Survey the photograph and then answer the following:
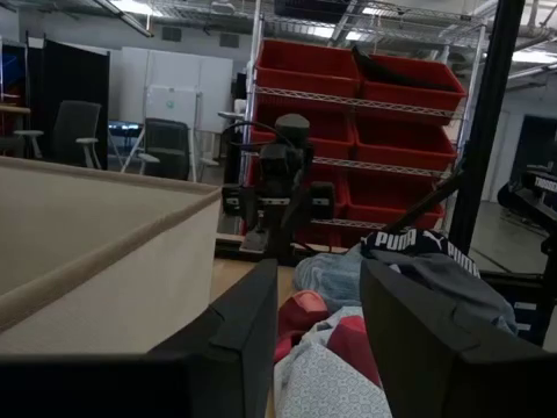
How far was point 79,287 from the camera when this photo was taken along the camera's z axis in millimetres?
143

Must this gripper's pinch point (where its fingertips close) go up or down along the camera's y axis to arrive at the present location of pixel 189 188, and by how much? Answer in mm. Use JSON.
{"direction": "up", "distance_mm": 40}

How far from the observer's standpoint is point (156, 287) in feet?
0.740

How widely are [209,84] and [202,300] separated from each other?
457.6 centimetres

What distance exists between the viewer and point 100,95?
4.157m

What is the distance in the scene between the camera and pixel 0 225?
0.385m

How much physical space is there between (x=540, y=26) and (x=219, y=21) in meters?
4.006

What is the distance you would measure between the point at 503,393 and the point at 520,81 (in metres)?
6.147

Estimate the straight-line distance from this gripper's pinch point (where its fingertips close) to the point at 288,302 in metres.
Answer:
0.435

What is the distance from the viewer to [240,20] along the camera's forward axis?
194.58 inches

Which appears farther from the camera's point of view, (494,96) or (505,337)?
(494,96)

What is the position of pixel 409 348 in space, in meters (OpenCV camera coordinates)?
(0.027, 0.028, 0.075)

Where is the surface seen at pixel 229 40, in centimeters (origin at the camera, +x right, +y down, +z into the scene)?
(-64.5, -221.6, 495.8)

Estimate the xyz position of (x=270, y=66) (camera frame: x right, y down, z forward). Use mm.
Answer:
(-39, -743, 1971)

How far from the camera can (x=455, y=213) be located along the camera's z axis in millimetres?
751

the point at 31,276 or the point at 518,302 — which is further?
the point at 518,302

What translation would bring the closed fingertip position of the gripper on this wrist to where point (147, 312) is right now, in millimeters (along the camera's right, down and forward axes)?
(-88, 40, 109)

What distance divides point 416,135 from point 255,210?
5.437 ft

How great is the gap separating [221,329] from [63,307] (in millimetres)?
97

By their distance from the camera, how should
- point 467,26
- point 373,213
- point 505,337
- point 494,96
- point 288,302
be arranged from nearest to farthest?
point 505,337 → point 288,302 → point 494,96 → point 373,213 → point 467,26

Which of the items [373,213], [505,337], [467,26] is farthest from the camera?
[467,26]

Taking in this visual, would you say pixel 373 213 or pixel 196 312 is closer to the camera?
pixel 196 312

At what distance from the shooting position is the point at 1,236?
386 mm

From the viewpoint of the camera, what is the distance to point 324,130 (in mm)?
2017

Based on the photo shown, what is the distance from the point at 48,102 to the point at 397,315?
13.970 ft

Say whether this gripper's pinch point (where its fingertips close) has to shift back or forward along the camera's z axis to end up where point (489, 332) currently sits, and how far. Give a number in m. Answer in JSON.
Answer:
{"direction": "back", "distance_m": 0.045}

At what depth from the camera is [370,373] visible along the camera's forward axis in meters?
0.311
